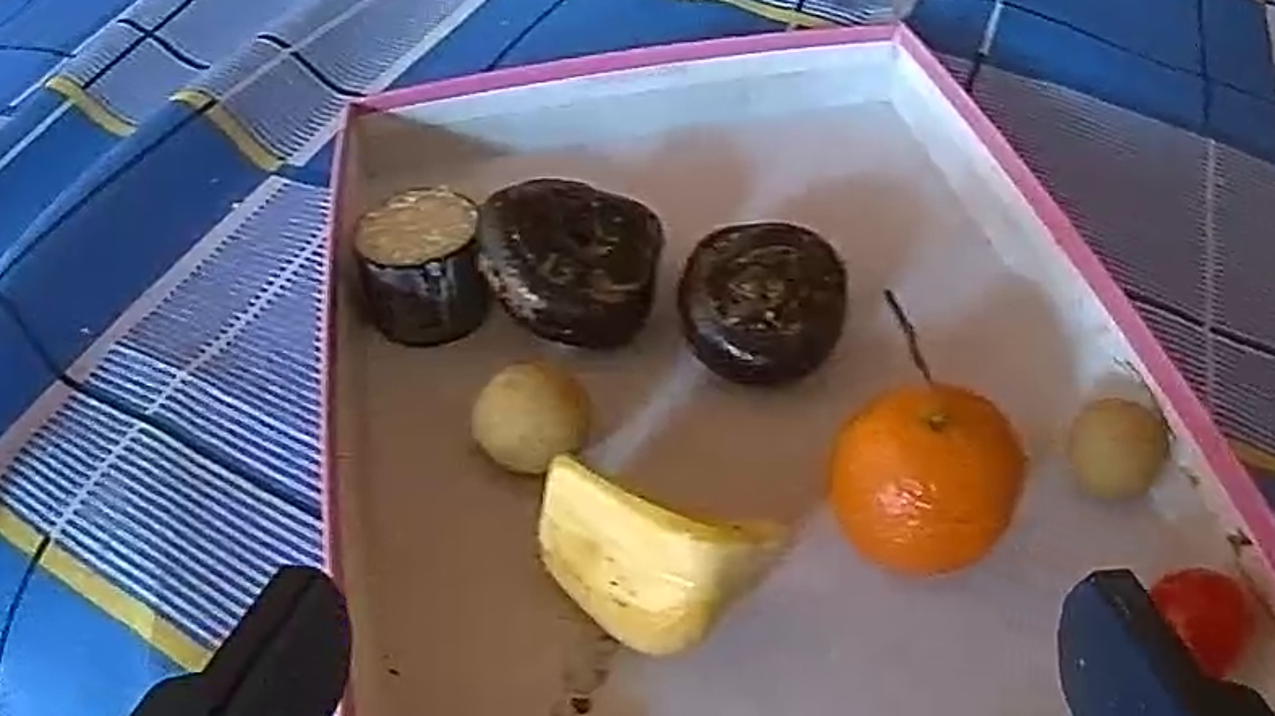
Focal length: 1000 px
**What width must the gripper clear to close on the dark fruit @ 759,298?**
I'd put it at 1.6 inches.

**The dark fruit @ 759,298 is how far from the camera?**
The depth is 9.4 inches.

